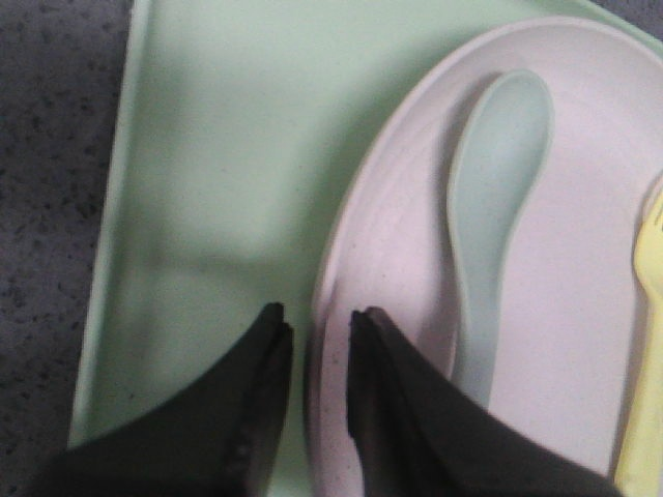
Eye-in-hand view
* **depth reading for pixel (x=96, y=167):** 0.124 m
* **depth reading for pixel (x=274, y=374):** 0.101 m
* **depth reading for pixel (x=233, y=438):** 0.065 m
* **depth reading for pixel (x=380, y=72):** 0.164 m
